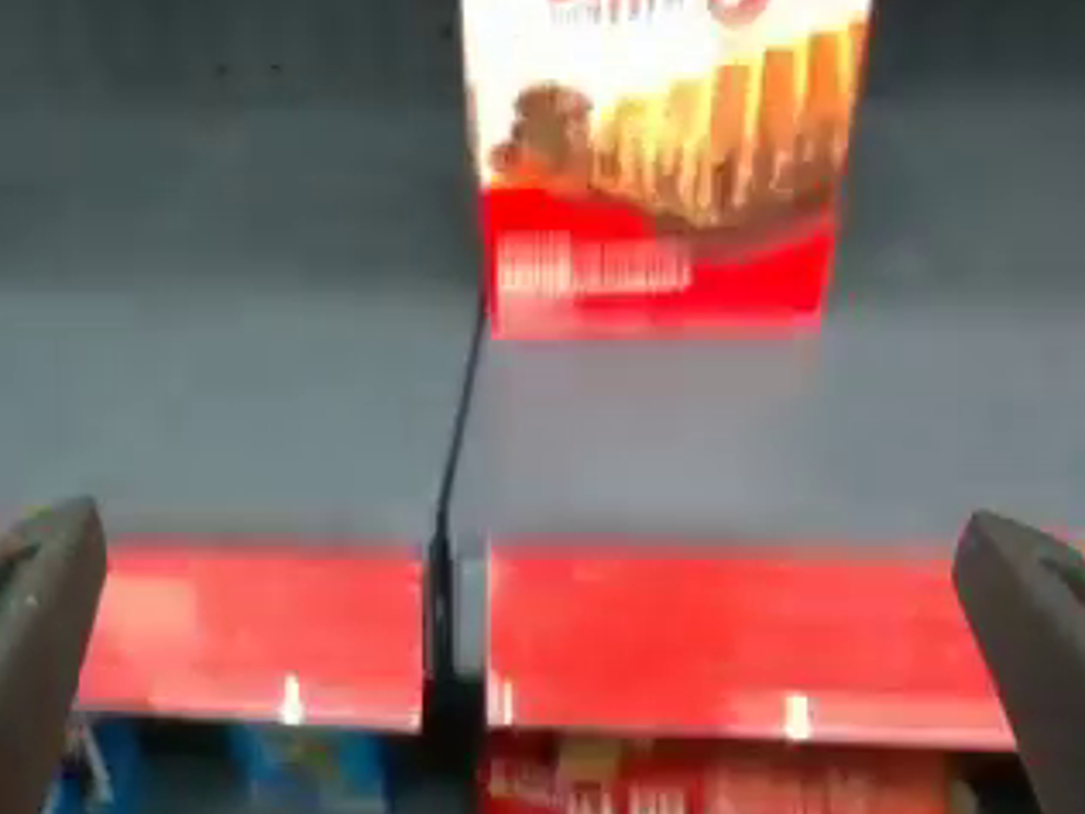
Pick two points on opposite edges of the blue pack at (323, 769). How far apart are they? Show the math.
True span ≈ 8.9 cm
Opposite edges: (240, 765), (387, 773)
Apparent span = √((387 - 240)² + (773 - 765)²) = 147 px
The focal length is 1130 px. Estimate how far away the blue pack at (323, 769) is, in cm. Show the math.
Depth = focal length × true span / apparent span = 1130 × 8.9 / 147 = 68.4 cm
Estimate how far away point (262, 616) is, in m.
0.279
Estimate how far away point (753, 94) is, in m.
0.292
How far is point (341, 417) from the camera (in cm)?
31.1
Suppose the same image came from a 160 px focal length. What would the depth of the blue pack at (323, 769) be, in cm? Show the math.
Depth = focal length × true span / apparent span = 160 × 8.9 / 147 = 9.7 cm
